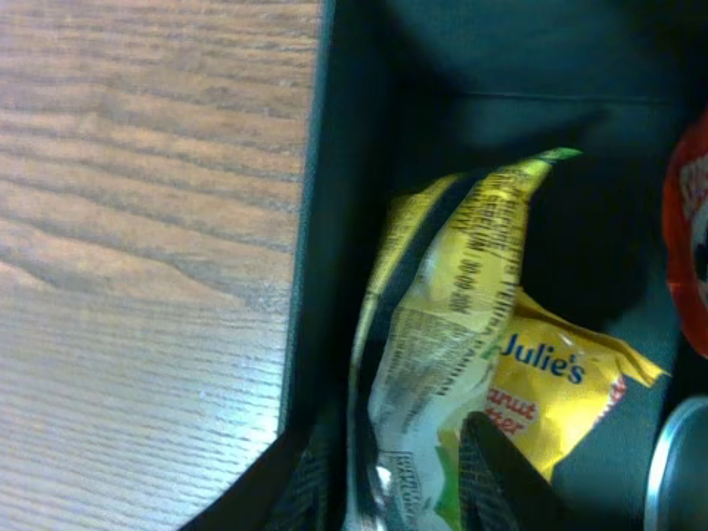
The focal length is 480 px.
Prompt: The small yellow packet @ (565, 363) sits on which side of the fingers, left or right?
A: left
B: right
Response: B

Prompt: I want to know how far the small yellow packet @ (565, 363) is from the camera.
A: 124 millimeters
B: 953 millimeters
C: 483 millimeters
D: 245 millimeters
Response: A

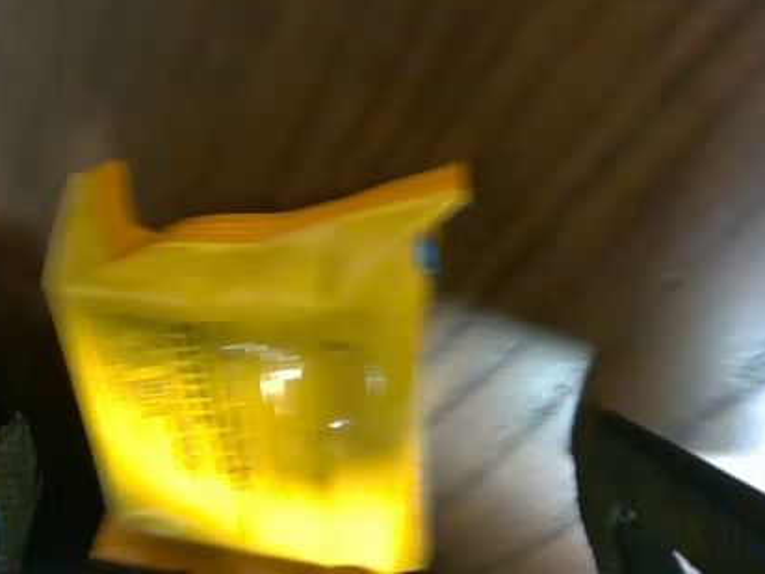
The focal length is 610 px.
Prompt: I want to know how far the yellow snack bag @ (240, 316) is from the camera.
A: 44 millimeters
B: 25 millimeters
C: 78 millimeters
D: 137 millimeters
Response: C

